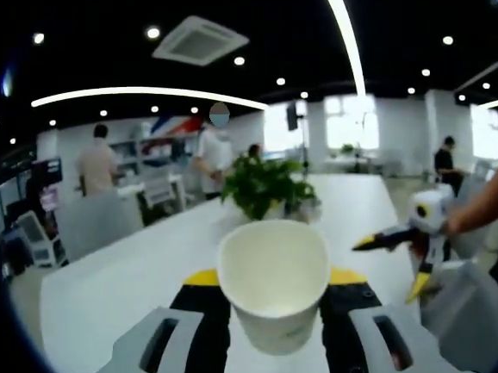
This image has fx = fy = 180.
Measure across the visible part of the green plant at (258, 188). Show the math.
Actual size ~ 38.8 cm
Endpoints: (225, 186), (315, 193)
Size in the image = sqrt((315 - 225)**2 + (193 - 186)**2) = 90 px
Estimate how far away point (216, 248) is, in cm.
64.2
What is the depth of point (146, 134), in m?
4.26
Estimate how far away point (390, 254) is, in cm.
46.8
